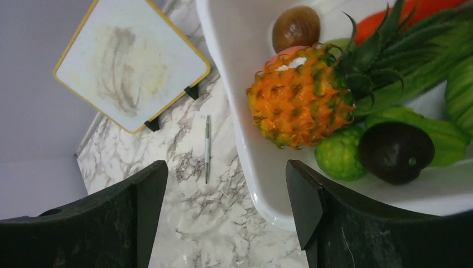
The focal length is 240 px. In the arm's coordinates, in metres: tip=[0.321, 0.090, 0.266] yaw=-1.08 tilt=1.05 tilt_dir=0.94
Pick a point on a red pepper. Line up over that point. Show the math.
Red pepper: at (426, 10)
Spot straight below the gripper: (321, 152)
Gap right in the image: about 0.105 m
Gap up in the image: about 0.138 m
Image right, in the arm's axes = (cos(yaw), sin(yaw)) = (cos(-1.08), sin(-1.08)) = (0.471, -0.882)
Image up, in the arm's axes = (-sin(yaw), cos(yaw)) = (0.882, 0.471)
Move = gap right * image right + gap up * image up = 0.105 * (0.471, -0.882) + 0.138 * (0.882, 0.471) = (0.171, -0.028) m
Target = tip + move = (0.321, 0.090) + (0.171, -0.028) = (0.492, 0.062) m
Distance to move = sqrt(0.171^2 + (-0.028)^2) = 0.173 m
Lined up before moving (within 0.02 m)? 0.173 >= 0.02, so no
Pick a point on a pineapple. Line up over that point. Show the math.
Pineapple: at (309, 85)
Spot straight below the gripper: (321, 152)
Gap right in the image: about 0.019 m (measured parallel to the ground, though from here the point appears left of the landing spot)
Gap up in the image: about 0.063 m
Image right, in the arm's axes = (cos(yaw), sin(yaw)) = (cos(-1.08), sin(-1.08)) = (0.471, -0.882)
Image up, in the arm's axes = (-sin(yaw), cos(yaw)) = (0.882, 0.471)
Move = gap right * image right + gap up * image up = 0.019 * (0.471, -0.882) + 0.063 * (0.882, 0.471) = (0.065, 0.013) m
Target = tip + move = (0.321, 0.090) + (0.065, 0.013) = (0.386, 0.103) m
Distance to move = sqrt(0.065^2 + 0.013^2) = 0.066 m
Lined up before moving (within 0.02 m)? 0.066 >= 0.02, so no
